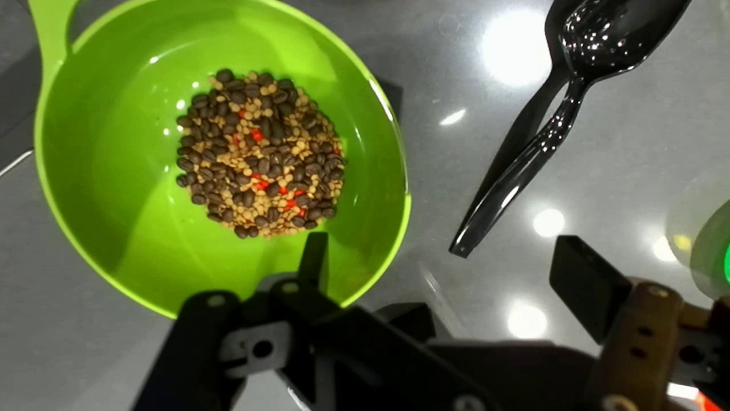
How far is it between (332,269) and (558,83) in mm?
192

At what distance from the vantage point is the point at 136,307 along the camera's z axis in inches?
14.10

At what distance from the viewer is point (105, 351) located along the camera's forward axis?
381 millimetres

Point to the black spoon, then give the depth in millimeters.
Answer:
(530, 165), 281 millimeters

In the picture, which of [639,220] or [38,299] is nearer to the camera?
[639,220]

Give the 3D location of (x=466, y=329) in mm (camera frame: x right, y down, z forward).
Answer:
(89, 109, 369)

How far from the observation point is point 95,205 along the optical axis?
0.797 feet

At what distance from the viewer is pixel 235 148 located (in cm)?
28.3

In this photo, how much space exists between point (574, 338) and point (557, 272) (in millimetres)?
262

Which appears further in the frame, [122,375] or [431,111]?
[122,375]

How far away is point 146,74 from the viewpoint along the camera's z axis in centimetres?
24.6

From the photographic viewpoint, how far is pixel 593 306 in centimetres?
13.4

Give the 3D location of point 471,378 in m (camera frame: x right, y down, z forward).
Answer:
(0.021, 0.034, 0.083)

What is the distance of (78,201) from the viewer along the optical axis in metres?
0.232

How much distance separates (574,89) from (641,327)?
8.29 inches

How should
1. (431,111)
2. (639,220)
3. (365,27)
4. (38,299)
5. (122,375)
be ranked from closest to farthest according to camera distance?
(365,27)
(431,111)
(639,220)
(38,299)
(122,375)

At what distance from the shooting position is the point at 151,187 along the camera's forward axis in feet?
0.923

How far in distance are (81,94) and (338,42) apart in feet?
0.440
